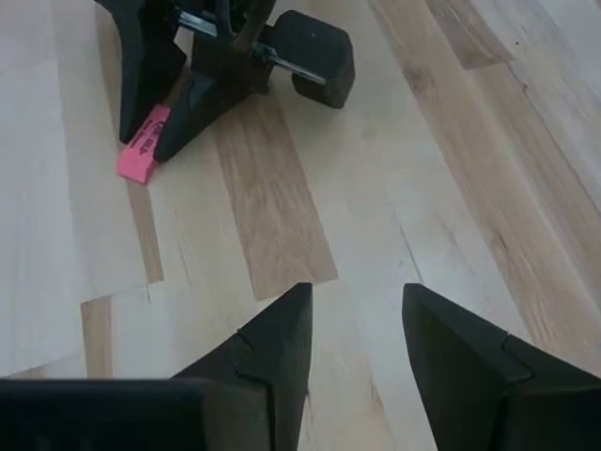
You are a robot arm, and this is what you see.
Give me the depth of the surface at column 462, row 143. (in m) Leave out the unit.
0.254
What distance separates the surface at column 457, row 63 from the camera in m? Leave out the unit.
0.280
How far is the surface at column 4, row 97 from where the picture was taken in m? Leave out the unit.
0.268
Measure the straight-line distance from the surface at column 271, row 144 to the surface at column 534, row 129. (in m) Leave out the unit.
0.171
Estimate how far the surface at column 4, row 97 lies from the surface at column 462, row 143 in the physical scene. (in m) Leave out the unit.
0.294
Give me the depth of the surface at column 271, row 144. (in m) Leave out the unit.
0.254
The surface at column 362, row 186 from the surface at column 457, row 63, distance in m? Leave out the unit.
0.122
